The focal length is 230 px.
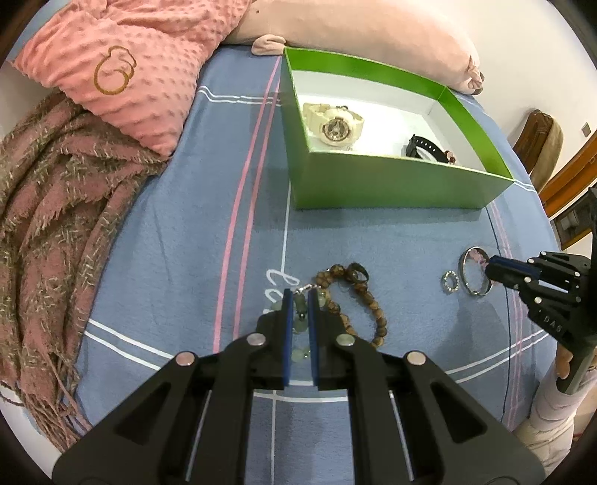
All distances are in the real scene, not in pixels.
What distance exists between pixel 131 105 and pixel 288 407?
0.930ft

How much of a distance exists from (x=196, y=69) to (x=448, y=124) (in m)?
0.40

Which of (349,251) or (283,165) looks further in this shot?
(283,165)

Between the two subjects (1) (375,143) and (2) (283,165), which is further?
(1) (375,143)

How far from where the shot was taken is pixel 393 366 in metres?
0.07

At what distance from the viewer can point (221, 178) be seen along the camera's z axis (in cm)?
20.4

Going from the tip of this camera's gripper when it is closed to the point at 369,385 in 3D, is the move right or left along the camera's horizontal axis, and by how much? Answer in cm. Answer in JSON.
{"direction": "right", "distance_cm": 2.1}

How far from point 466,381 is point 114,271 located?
35.0cm

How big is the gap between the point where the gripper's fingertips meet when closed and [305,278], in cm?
4.7

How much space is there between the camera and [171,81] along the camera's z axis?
17.8 cm

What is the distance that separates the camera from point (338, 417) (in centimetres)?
13.2

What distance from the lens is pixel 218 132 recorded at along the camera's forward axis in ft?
0.76

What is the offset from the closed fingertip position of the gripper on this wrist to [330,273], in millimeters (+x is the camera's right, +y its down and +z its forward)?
(25, -7, 46)

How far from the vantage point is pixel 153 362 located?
0.13 meters

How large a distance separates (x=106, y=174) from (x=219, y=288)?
0.15 metres

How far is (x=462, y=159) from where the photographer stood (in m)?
0.27

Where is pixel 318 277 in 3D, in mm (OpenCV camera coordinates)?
(15, 30, 172)

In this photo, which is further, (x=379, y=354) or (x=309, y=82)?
(x=309, y=82)

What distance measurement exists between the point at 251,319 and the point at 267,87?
0.31 meters

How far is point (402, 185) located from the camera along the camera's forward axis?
0.600ft

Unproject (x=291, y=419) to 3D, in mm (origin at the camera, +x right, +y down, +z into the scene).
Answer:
(-5, 133, 128)

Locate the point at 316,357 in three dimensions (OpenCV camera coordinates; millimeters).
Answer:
(6, 43, 74)

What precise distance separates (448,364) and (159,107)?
372mm

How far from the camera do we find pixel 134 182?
0.17 m

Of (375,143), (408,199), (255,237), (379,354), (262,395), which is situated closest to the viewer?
(379,354)

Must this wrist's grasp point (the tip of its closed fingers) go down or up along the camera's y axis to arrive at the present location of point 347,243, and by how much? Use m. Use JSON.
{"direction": "up", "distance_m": 0.029}

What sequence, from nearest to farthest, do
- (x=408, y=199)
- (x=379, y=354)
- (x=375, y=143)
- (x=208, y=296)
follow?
(x=379, y=354) < (x=208, y=296) < (x=408, y=199) < (x=375, y=143)
